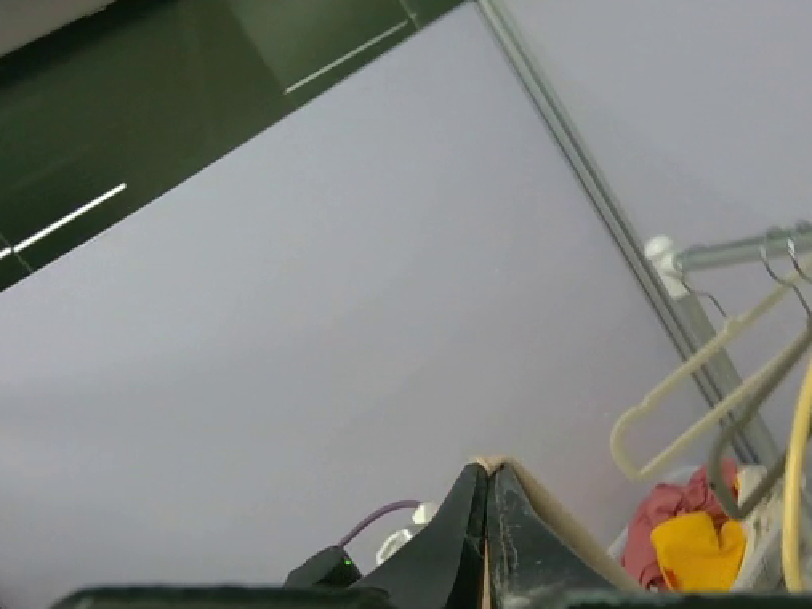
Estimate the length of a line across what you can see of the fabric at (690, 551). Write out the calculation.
True span: about 12.4 cm
Endpoints: (655, 551), (743, 551)
Span in pixels = 743 - 655 = 88 px
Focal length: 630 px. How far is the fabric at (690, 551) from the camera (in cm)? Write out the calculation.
Distance = focal length * true span / span in pixels = 630 * 12.4 / 88 = 88.8 cm
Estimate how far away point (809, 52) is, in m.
0.625
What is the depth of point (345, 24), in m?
2.230
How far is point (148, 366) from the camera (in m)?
0.818
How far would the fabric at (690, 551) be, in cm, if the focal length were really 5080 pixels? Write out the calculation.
Distance = focal length * true span / span in pixels = 5080 * 12.4 / 88 = 715.8 cm
